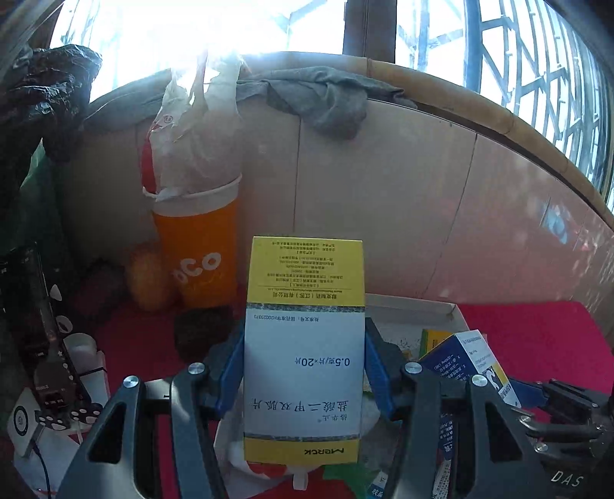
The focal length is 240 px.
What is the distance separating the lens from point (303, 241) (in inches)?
4.57

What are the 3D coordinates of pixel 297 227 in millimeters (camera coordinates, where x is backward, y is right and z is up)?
(-266, -7, 36)

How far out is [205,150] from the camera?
134 millimetres

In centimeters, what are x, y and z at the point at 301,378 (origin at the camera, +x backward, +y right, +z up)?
(-9.6, -0.1, -5.3)

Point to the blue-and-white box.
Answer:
(476, 365)

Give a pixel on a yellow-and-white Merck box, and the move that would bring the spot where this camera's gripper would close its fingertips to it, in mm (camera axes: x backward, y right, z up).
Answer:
(304,346), offset (31, 1, -3)

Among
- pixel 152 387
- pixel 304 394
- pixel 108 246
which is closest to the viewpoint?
pixel 152 387

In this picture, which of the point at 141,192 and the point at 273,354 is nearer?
the point at 273,354

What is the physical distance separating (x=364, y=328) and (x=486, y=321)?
33.3cm

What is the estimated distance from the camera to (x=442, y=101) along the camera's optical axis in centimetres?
19.6

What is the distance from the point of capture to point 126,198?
0.800ft

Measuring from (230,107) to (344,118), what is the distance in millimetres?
98

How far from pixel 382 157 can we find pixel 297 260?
0.555 ft

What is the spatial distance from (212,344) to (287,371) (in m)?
0.137

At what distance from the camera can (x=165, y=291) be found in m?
0.229

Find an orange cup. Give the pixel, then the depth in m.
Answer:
[200,250], 0.184 m

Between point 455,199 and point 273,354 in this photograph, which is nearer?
point 273,354

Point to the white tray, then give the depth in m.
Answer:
(418, 309), 0.270 m

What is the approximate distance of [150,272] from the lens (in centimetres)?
21.9

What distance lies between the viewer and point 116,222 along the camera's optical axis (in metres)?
0.262

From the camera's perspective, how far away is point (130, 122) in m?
0.186

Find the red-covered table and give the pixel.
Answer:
(537, 338)
